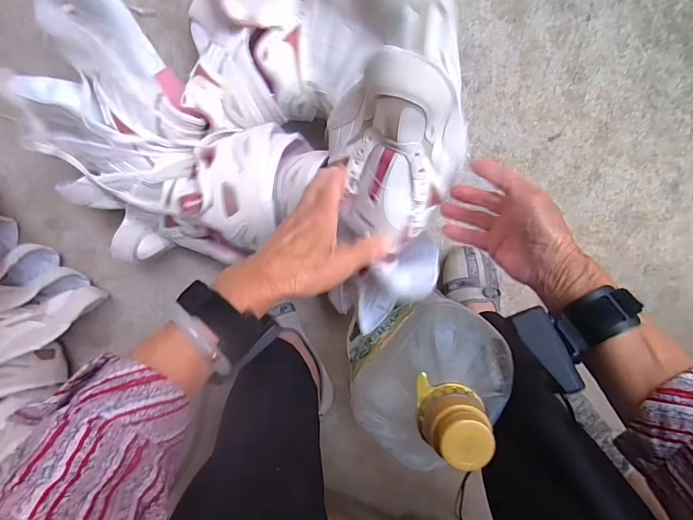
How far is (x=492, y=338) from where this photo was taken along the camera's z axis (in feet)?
1.191

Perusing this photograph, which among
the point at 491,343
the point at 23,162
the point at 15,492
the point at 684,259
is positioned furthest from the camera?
the point at 684,259

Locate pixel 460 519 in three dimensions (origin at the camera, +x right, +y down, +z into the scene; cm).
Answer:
(19.7, 45.0, 65.3)

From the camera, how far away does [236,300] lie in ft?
0.865

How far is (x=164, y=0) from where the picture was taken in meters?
0.554

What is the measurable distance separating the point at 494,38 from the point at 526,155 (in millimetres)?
189

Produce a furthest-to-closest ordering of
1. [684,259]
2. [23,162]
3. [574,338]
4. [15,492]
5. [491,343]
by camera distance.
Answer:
[684,259], [23,162], [491,343], [574,338], [15,492]

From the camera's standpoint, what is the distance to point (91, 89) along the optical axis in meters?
0.423

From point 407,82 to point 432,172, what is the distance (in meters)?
0.101

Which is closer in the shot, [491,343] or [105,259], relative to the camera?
[491,343]

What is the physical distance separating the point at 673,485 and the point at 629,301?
12.3cm

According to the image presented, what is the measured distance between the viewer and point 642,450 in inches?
10.62

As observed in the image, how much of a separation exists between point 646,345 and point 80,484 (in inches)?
14.40

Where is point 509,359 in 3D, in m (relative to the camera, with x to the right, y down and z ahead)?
(0.160, 0.098, 0.370)

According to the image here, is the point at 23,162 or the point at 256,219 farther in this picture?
the point at 23,162

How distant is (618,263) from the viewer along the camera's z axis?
25.12 inches

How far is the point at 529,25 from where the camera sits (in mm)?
590

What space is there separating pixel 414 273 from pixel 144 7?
55.7cm

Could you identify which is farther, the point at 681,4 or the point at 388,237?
the point at 681,4

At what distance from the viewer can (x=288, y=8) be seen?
0.464 metres

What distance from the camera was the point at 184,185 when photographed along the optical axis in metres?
0.433

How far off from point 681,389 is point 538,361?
0.086 meters

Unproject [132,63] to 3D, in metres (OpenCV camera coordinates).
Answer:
(-0.224, -0.206, 0.394)
